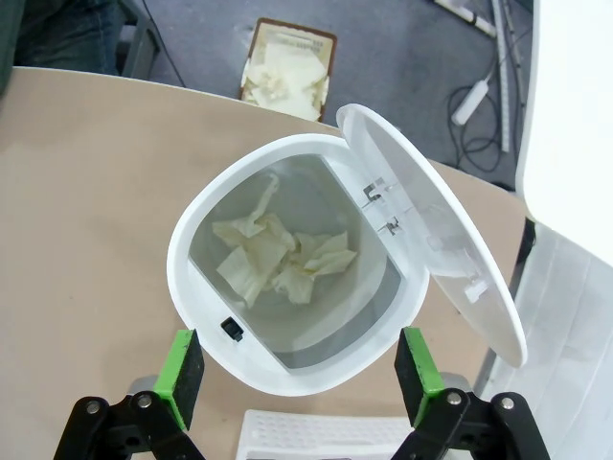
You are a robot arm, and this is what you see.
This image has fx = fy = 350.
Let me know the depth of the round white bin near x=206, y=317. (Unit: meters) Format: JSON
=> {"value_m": 0.169}
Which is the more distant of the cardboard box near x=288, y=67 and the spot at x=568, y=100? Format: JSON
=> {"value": "cardboard box near x=288, y=67"}
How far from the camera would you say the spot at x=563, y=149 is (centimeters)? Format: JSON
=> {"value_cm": 37.4}
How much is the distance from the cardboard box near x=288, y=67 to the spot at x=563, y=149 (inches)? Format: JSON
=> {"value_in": 32.3}
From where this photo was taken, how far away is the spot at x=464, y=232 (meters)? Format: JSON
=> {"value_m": 0.076}
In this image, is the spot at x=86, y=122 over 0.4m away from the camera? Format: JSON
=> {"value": false}
